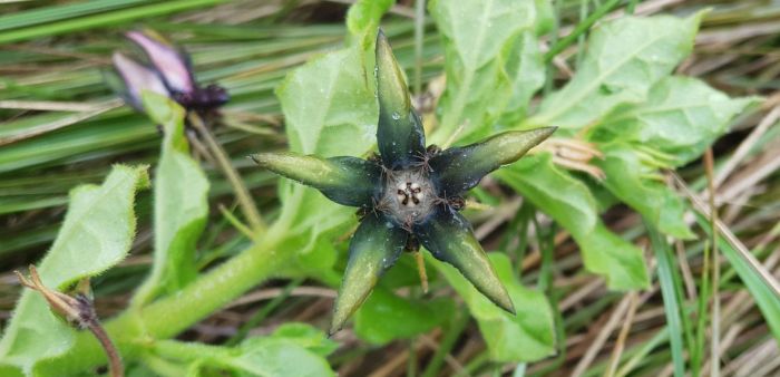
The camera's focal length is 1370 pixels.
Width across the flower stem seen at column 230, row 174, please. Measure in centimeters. 0.2 cm.
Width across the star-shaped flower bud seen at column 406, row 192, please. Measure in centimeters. 4.2 cm.
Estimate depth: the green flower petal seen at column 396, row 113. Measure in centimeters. 18.6 cm.
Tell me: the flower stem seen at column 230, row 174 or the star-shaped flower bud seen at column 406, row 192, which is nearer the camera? The star-shaped flower bud.
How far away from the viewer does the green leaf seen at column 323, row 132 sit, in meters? 0.213 m.
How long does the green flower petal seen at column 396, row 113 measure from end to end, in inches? 0.7 in.
